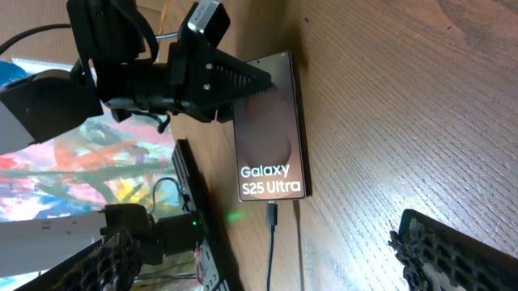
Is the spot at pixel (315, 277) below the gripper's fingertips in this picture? Yes
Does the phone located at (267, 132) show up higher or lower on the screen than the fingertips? Higher
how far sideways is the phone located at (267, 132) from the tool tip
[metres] 0.011 m right
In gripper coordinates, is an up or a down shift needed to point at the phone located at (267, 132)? Down
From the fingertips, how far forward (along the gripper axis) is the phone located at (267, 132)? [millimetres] About 200 mm
